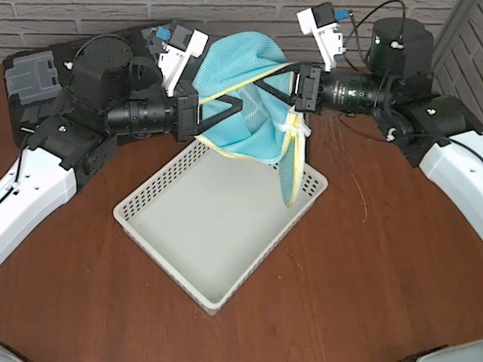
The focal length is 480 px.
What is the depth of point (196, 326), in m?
0.835
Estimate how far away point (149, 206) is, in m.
0.962
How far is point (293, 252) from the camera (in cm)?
91.8
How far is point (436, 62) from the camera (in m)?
1.231
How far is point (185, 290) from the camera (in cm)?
81.5
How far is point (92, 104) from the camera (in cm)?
55.6
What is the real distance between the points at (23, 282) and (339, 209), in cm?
62.7
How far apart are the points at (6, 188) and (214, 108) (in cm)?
28.9
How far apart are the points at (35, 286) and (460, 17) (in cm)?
108.6
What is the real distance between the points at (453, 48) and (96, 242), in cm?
96.1
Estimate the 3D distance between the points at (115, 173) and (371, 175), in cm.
54.6
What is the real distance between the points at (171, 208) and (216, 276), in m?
0.159
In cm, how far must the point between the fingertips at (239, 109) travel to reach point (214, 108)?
3.5
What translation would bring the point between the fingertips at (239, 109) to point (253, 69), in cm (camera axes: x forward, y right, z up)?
-0.1, 1.9, 5.5
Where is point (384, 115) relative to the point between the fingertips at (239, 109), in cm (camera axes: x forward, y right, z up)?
-9.4, 15.8, -0.7
